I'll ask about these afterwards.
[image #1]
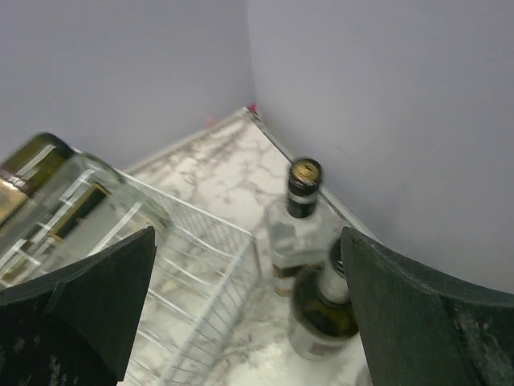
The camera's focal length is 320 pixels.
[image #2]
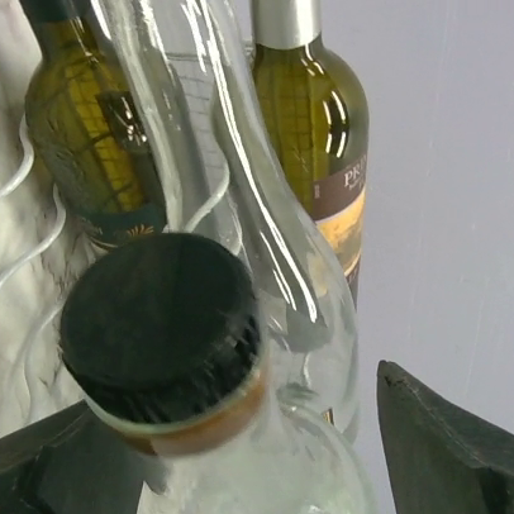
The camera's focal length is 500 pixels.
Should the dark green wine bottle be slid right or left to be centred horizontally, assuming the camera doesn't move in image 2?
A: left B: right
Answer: B
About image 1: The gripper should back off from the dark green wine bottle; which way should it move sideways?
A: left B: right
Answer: B
